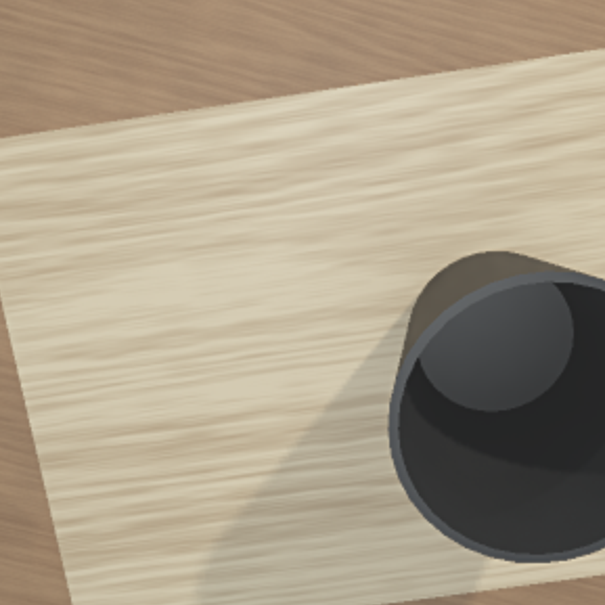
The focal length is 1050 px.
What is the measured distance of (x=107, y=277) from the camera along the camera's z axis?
38.2 centimetres

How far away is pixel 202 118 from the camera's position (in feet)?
1.20

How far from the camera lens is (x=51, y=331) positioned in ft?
1.27

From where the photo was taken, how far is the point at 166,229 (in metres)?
0.38

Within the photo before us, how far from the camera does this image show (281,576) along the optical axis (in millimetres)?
414

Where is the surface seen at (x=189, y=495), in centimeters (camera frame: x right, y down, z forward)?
(-4.3, 7.4, 40.5)

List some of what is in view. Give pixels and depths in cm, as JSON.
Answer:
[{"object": "cup", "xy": [539, 409], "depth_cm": 38.3}]

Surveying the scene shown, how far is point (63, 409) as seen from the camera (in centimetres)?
39.6

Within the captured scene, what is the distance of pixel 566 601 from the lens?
41.7 centimetres

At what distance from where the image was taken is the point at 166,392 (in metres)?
0.39

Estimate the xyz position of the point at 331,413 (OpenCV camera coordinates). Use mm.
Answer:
(11, 42, 396)
